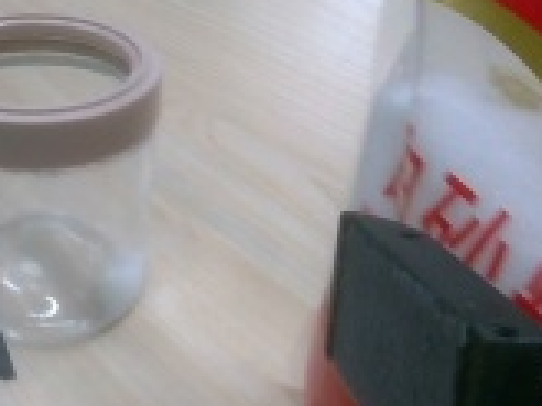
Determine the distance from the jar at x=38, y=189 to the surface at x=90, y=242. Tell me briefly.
0.030 m or so.
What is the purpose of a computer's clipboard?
A clipboard temporarily holds copied or cut data so that it can be pasted elsewhere.
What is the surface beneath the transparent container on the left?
A light wood-grain surface.
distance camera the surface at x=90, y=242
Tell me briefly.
Approximately 0.225 m.
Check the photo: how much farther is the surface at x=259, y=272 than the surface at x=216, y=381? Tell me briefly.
Just about 0.048 m.
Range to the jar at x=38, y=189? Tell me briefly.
0.202 m or so.
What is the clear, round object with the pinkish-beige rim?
It is an empty transparent jar or similar container.
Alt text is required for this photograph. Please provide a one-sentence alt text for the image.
A blurry close-up shows a clear container with a pinkish rim on a pale wood-grain surface, with a white item bearing red lettering on the right and a dark gripper finger in front of it.
